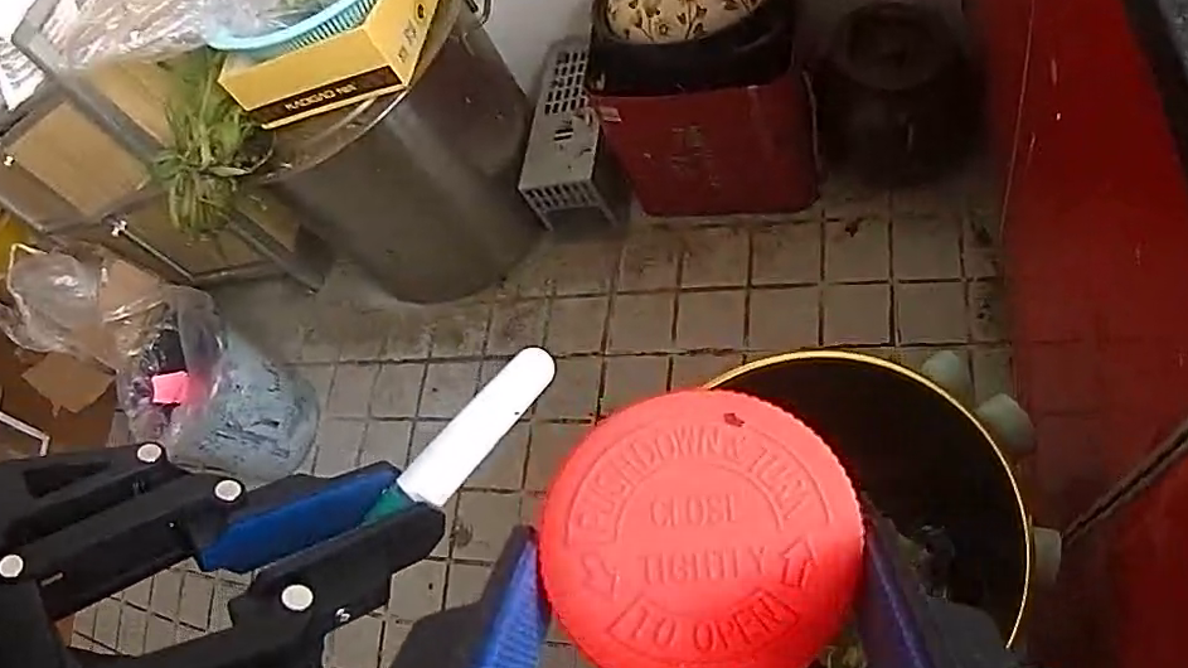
The red bottle cap at (702, 540): how wide in centimetres?
about 4.8 cm
what depth is the red bottle cap at (702, 540) at
Report lengths in centimetres.
about 11.3 cm
